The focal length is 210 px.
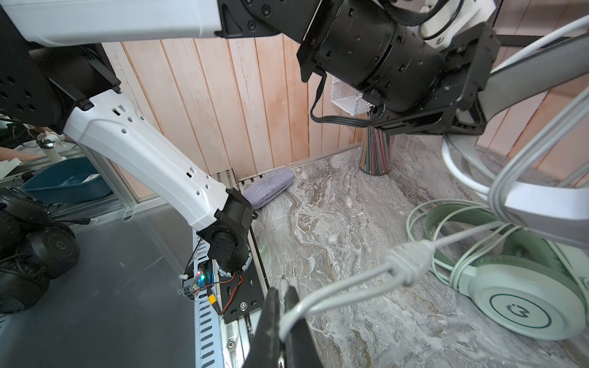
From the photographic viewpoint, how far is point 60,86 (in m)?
0.202

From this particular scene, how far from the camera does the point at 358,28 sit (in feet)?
0.518

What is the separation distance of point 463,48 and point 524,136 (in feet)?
2.073

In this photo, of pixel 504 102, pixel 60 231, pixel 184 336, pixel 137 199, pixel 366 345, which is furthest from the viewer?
pixel 137 199

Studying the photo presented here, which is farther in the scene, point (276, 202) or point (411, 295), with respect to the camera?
point (276, 202)

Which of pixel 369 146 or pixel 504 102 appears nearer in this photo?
pixel 504 102

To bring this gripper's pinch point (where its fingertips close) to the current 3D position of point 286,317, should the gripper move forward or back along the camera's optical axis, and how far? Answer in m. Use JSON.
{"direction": "back", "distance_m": 0.022}

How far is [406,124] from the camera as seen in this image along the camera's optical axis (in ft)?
0.688

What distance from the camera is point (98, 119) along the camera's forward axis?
22.5 cm

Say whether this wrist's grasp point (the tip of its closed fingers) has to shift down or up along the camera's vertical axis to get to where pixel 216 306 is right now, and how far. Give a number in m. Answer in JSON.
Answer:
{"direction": "down", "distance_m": 0.150}

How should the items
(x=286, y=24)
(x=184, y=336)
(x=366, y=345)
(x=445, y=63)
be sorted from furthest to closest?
(x=184, y=336)
(x=366, y=345)
(x=445, y=63)
(x=286, y=24)

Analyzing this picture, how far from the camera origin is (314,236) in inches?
17.38

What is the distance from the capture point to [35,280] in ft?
1.232

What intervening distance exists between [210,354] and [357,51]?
404 millimetres

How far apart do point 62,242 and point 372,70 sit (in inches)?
25.08

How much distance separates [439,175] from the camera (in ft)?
1.762

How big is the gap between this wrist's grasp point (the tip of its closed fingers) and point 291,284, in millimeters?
302

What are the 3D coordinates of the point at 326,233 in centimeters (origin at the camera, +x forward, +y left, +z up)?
(44.4, -10.0, -10.8)

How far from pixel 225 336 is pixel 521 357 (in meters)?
0.400

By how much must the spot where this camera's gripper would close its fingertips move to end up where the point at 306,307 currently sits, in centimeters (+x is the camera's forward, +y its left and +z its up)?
(-0.5, -1.3, -0.1)

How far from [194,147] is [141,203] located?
211 mm

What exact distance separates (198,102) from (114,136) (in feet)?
1.116

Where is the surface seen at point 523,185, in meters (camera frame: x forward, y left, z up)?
(0.148, -0.175, -0.004)

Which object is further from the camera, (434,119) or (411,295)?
(411,295)

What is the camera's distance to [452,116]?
0.187 metres

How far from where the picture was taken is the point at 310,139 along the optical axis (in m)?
0.718

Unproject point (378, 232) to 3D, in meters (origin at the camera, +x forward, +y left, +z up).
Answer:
(0.430, -0.206, -0.104)
